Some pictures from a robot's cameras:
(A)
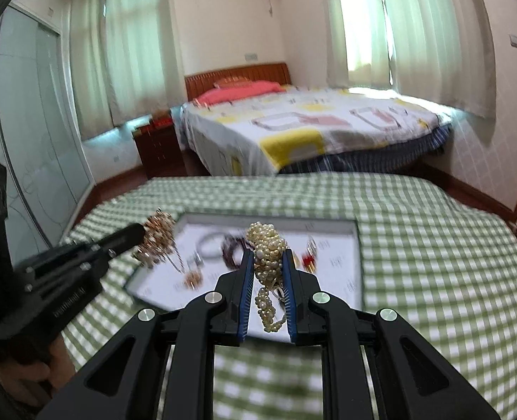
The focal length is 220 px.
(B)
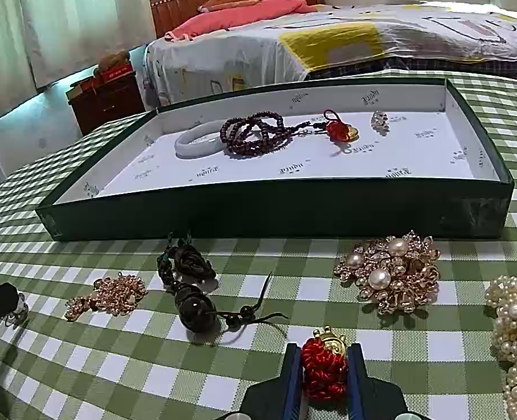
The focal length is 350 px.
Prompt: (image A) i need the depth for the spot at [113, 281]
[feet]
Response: about 1.1 ft

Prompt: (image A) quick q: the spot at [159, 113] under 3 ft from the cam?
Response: no

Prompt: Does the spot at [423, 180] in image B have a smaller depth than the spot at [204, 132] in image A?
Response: yes

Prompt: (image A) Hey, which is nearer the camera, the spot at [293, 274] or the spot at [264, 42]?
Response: the spot at [293, 274]

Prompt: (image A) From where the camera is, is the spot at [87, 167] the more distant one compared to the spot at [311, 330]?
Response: yes

